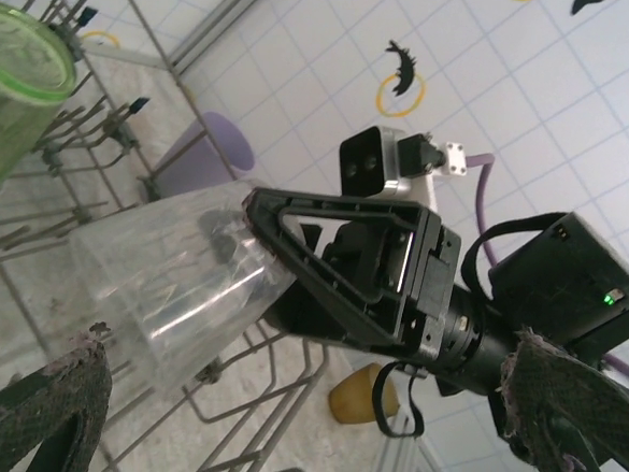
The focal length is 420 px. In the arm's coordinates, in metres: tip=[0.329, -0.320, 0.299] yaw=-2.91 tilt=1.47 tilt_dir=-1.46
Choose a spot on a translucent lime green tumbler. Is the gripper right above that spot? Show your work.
Translucent lime green tumbler: at (19, 71)
Going straight down, the gripper lands: below the picture
Gap right in the picture ≈ -0.111 m
Gap up in the picture ≈ 0.170 m
Picture right, in the arm's axes = (cos(yaw), sin(yaw)) = (cos(-2.91), sin(-2.91)) = (-0.973, -0.230)
Picture up, in the arm's axes = (-sin(yaw), cos(yaw)) = (0.230, -0.973)
Move = gap right × picture right + gap up × picture up = -0.111 × (-0.973, -0.230) + 0.170 × (0.230, -0.973) = (0.147, -0.140) m
New position = tip + move = (0.329, -0.320) + (0.147, -0.140) = (0.476, -0.460) m
Distance to move = √(0.147² + (-0.140)²) = 0.203 m
Lined up (within 0.02 m)? 0.203 ≥ 0.02, so no
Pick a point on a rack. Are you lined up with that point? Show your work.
Rack: at (76, 181)
Going straight down, the gripper lands: below the picture
Gap right in the picture ≈ -0.045 m
Gap up in the picture ≈ 0.322 m
Picture right, in the arm's axes = (cos(yaw), sin(yaw)) = (cos(-2.91), sin(-2.91)) = (-0.973, -0.230)
Picture up, in the arm's axes = (-sin(yaw), cos(yaw)) = (0.230, -0.973)
Move = gap right × picture right + gap up × picture up = -0.045 × (-0.973, -0.230) + 0.322 × (0.230, -0.973) = (0.118, -0.303) m
New position = tip + move = (0.329, -0.320) + (0.118, -0.303) = (0.447, -0.623) m
Distance to move = √(0.118² + (-0.303)²) = 0.325 m
Lined up (within 0.02 m)? 0.325 ≥ 0.02, so no
